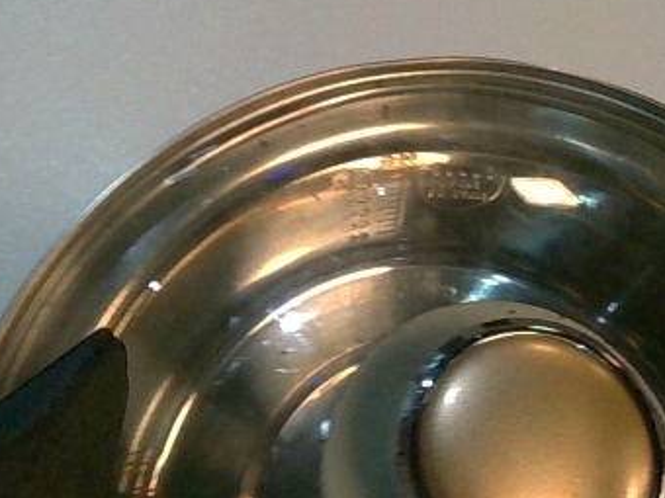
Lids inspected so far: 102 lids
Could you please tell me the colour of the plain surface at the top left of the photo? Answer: Grey
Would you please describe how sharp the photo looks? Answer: Slightly soft and grainy
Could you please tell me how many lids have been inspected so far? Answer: 102 lids
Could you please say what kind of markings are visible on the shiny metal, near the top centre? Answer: Scale-like tick marks and small characters
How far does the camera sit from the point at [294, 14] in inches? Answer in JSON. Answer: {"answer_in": 17.2}
